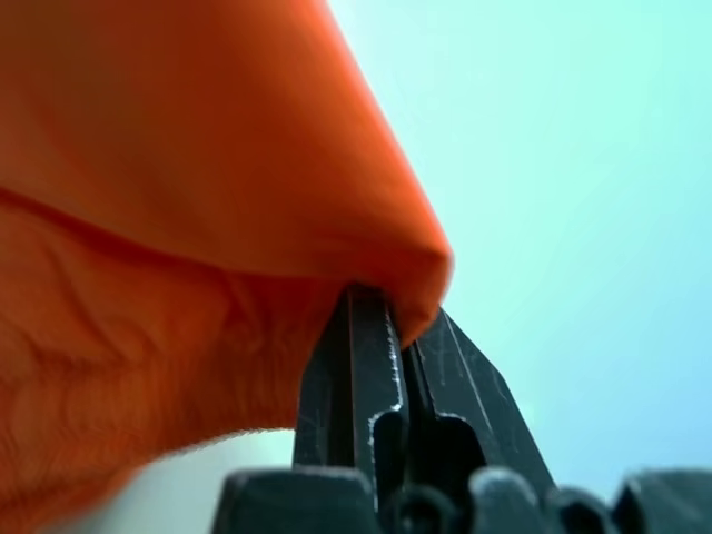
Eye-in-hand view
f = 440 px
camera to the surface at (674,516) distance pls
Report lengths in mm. 48
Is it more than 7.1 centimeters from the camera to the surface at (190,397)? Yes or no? Yes
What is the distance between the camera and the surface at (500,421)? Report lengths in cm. 6.1
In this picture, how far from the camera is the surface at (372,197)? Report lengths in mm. 69
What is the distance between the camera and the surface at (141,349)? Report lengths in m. 0.102
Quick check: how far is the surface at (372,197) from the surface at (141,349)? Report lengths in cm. 6.9
